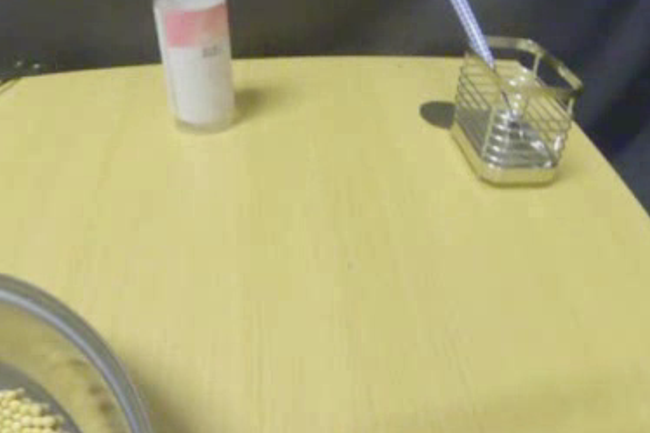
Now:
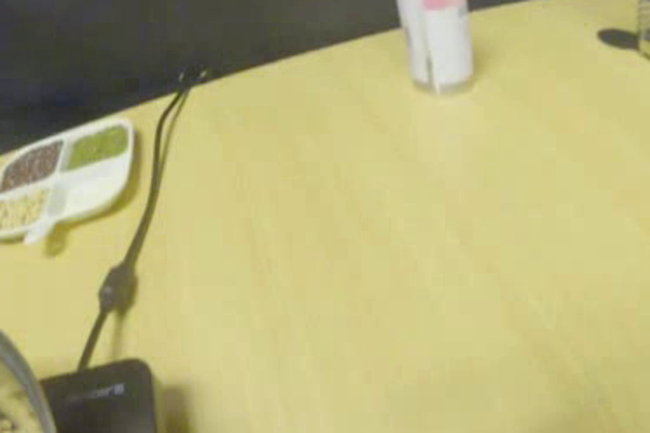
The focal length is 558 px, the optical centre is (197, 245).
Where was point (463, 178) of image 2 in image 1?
[109, 207]
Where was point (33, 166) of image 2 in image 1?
out of view
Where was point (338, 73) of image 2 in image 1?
[132, 90]
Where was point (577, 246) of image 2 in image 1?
[135, 295]
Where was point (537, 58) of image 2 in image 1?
[322, 113]
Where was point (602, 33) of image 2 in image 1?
[426, 106]
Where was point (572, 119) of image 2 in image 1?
[278, 178]
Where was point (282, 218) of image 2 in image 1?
out of view
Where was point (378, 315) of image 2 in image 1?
out of view
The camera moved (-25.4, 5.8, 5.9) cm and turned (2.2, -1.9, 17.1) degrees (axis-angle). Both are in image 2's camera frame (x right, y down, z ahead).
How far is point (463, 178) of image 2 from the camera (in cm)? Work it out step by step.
Same point in image 1: (109, 207)
Lens distortion: too large to triangulate
Estimated depth ~ 37.5 cm
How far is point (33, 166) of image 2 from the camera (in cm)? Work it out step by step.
Same point in image 1: out of view, so can't triangulate
Estimated depth ~ 55.5 cm
